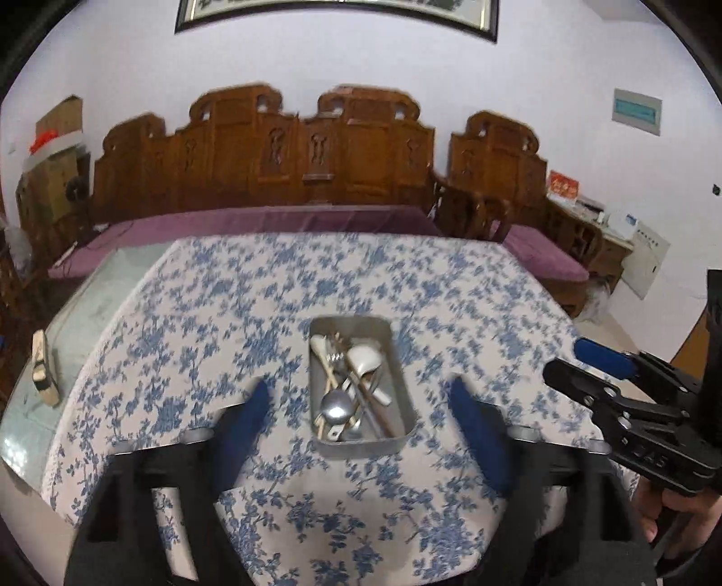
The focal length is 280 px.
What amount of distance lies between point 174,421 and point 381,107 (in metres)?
1.49

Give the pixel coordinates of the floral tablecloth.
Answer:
[226, 325]

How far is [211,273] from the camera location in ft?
1.93

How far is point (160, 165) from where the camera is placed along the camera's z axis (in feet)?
3.62

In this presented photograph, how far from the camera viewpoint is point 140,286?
52.6cm

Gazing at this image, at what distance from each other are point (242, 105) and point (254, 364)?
1.36 m

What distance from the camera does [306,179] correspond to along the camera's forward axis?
1.27 m

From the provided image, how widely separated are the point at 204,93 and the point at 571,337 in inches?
72.37

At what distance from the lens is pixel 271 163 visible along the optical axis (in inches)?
47.86

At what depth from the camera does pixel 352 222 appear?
1155mm

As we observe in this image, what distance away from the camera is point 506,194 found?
1393mm

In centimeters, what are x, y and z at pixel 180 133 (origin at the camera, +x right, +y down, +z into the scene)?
(-98.3, -94.8, 105.1)

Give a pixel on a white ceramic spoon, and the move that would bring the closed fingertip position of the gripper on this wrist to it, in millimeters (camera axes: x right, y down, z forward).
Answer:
[363,359], offset (5, 42, 272)

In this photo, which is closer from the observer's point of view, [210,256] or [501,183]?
[210,256]

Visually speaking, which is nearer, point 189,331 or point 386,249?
point 189,331

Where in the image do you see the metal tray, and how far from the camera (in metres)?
(401, 414), 0.354 metres

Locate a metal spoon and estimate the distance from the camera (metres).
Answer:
[336, 406], 0.344 metres

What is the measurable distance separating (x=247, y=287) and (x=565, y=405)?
2.186 ft

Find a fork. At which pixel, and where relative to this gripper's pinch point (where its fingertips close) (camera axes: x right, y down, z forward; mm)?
(334, 356), offset (-39, 40, 279)

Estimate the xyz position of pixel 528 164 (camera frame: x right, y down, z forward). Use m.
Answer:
(1.030, -0.873, 1.310)

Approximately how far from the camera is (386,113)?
116.5cm
